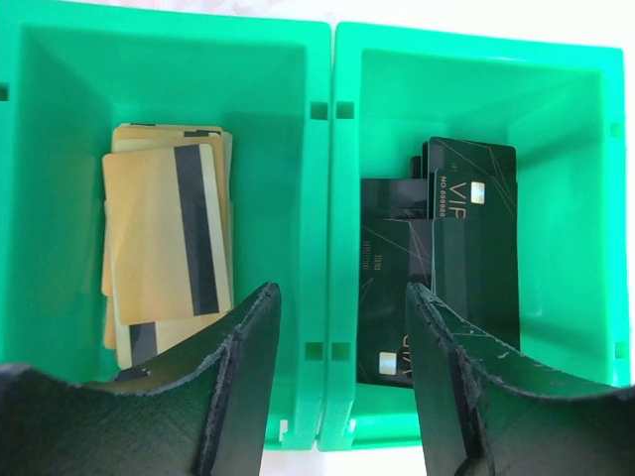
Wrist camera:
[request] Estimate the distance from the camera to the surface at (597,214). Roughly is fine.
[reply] 17cm from the camera.
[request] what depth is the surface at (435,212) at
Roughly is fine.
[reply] 21cm from the camera.
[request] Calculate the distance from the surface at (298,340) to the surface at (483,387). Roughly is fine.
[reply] roughly 10cm
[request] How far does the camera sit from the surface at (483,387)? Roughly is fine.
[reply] Somewhere near 6cm.
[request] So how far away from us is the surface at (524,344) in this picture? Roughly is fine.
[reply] Close to 22cm.
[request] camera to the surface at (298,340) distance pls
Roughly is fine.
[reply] The depth is 16cm.
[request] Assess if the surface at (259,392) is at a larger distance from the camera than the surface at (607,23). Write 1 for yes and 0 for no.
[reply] 0
